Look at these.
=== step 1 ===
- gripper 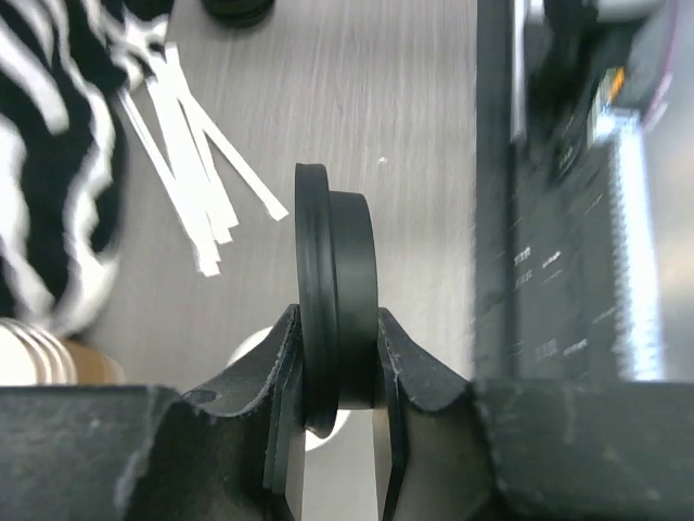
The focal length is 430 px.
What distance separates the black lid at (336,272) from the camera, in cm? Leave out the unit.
10.9
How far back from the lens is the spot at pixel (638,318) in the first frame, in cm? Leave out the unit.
40.1
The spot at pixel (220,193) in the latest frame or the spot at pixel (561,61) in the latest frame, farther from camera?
spot at pixel (220,193) in the latest frame
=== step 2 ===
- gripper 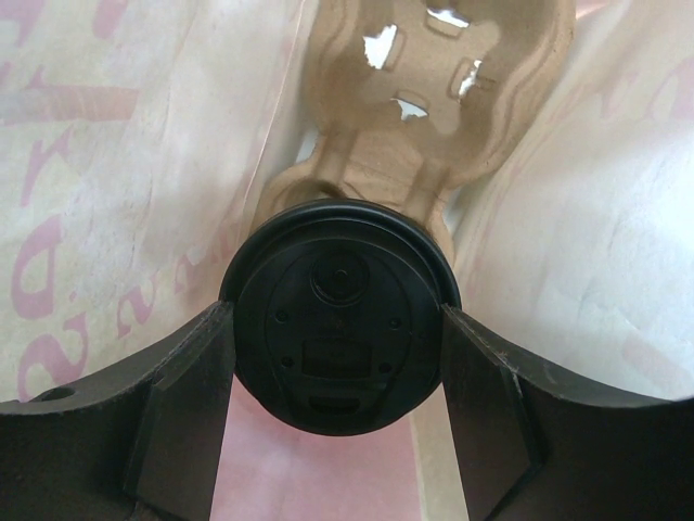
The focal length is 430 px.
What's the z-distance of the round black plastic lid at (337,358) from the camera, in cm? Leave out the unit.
14.8
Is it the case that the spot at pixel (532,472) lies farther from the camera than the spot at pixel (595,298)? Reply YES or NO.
NO
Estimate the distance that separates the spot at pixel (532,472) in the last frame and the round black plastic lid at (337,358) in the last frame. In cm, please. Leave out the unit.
8.1
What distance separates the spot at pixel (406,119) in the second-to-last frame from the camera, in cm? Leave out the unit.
46.5
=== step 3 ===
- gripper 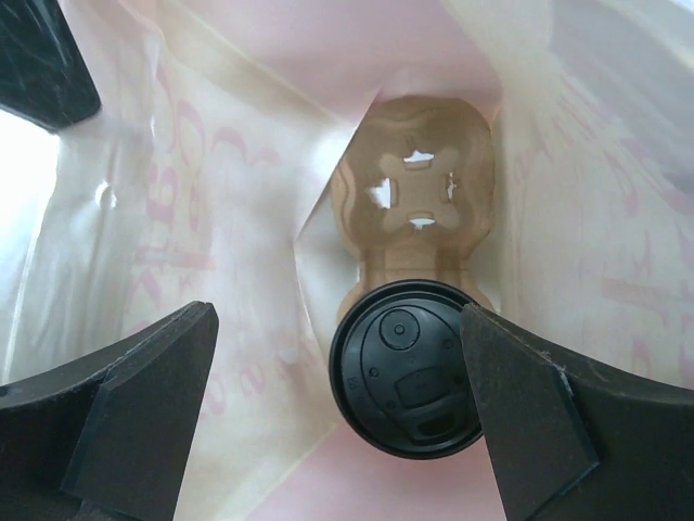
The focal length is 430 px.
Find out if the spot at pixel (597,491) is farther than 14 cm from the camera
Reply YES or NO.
NO
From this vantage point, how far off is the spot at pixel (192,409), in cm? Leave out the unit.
12.7
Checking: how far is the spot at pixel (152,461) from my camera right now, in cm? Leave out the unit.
10.1
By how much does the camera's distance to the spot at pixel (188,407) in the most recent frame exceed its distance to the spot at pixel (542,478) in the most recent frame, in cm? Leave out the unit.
3.1
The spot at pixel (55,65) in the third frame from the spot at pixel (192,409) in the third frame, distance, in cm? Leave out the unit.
9.5
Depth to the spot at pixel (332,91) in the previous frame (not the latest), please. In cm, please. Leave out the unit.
25.5
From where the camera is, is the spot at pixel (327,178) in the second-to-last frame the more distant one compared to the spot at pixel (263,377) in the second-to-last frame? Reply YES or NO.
YES
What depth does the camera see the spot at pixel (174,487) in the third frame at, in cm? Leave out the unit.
11.4
